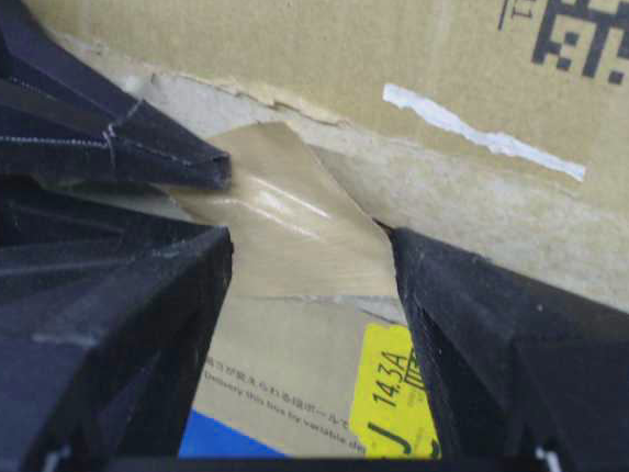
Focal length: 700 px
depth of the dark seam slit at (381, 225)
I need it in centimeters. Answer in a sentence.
The z-distance from the camera to the dark seam slit at (381, 225) is 15.5cm.
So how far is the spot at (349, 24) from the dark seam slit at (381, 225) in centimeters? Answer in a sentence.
Taking depth into account, the spot at (349, 24) and the dark seam slit at (381, 225) are 4.4cm apart.
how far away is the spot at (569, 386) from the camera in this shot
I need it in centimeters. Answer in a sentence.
Seen from the camera, the spot at (569, 386) lies at a depth of 7.2cm.
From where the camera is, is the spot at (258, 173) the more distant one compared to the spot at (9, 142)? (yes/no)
Yes.
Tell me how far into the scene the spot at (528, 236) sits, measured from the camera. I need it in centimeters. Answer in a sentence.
The estimated depth of the spot at (528, 236) from the camera is 14.4cm.
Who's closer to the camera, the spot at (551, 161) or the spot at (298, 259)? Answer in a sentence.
Checking the spot at (551, 161) against the spot at (298, 259), the one with less depth is the spot at (551, 161).
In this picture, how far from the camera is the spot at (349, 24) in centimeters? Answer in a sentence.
The distance between the lens and the spot at (349, 24) is 13.7cm.
